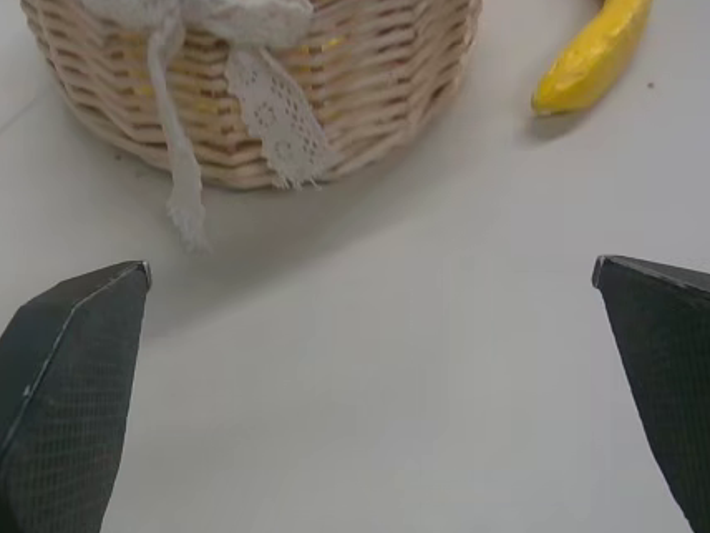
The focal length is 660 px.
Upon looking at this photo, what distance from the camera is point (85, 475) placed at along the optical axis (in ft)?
0.234

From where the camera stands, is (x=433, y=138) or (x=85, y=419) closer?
(x=85, y=419)

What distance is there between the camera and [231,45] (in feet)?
0.641

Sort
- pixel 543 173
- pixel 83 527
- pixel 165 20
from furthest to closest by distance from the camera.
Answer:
pixel 543 173
pixel 165 20
pixel 83 527

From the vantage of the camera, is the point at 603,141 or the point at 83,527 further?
the point at 603,141

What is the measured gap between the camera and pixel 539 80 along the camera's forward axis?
11.28 inches

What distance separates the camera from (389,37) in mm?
210

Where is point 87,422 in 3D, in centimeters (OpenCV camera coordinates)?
(-3.0, 1.8, 7.2)

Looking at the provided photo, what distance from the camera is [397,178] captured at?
0.912 feet

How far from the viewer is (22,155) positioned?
0.931ft

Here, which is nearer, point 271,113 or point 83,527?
point 83,527

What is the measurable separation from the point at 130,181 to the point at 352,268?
10.4 centimetres

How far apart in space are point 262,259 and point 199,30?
9.3 centimetres

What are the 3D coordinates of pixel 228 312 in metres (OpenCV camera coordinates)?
(-0.047, 0.017, 0.240)

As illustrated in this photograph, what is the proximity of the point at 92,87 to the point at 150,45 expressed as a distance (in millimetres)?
59

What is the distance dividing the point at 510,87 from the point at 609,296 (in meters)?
0.227

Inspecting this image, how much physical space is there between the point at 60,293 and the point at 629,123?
0.277 m

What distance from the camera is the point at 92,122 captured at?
0.259 metres

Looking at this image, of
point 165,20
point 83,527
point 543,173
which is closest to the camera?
point 83,527

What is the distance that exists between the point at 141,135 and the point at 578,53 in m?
0.187

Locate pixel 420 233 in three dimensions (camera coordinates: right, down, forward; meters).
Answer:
(0.026, -0.013, 0.263)

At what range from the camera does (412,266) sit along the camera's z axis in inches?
10.02

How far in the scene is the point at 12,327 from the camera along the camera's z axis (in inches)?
2.71
